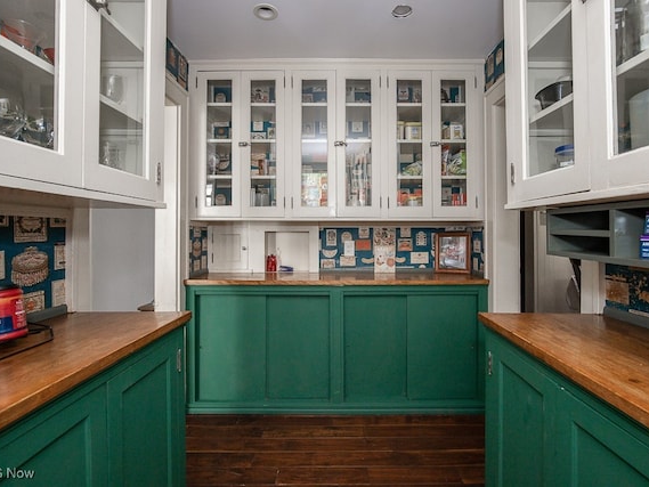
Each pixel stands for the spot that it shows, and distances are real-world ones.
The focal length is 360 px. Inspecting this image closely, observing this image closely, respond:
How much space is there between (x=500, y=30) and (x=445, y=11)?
1.37 feet

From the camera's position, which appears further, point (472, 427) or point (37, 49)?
point (472, 427)

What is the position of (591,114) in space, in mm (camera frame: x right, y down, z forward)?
(808, -389, 1060)

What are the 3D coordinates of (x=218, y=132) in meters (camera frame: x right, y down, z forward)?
(-0.76, -0.79, 2.61)

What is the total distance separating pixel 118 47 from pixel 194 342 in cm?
176

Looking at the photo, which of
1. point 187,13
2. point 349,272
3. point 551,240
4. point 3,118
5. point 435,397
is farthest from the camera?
point 349,272

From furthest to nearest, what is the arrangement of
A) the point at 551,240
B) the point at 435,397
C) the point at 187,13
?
the point at 435,397
the point at 187,13
the point at 551,240

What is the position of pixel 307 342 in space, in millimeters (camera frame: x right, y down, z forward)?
(-112, 666, 2413)

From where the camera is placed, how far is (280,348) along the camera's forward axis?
7.94 ft

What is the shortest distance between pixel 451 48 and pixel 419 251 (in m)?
1.44

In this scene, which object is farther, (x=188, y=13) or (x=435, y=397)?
(x=435, y=397)

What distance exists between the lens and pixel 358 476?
1799mm

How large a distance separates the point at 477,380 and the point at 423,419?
0.44m

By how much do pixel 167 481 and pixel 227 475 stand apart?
1.87 ft

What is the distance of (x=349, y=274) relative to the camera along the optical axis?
107 inches

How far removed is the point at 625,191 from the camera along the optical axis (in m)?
0.92

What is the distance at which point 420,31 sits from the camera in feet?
7.05

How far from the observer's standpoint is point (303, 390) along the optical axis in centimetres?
241

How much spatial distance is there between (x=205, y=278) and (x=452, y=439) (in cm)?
187

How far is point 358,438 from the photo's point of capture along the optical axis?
2127 mm

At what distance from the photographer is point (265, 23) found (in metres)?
2.10

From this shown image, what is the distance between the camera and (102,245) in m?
2.95

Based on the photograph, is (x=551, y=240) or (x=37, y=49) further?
(x=551, y=240)
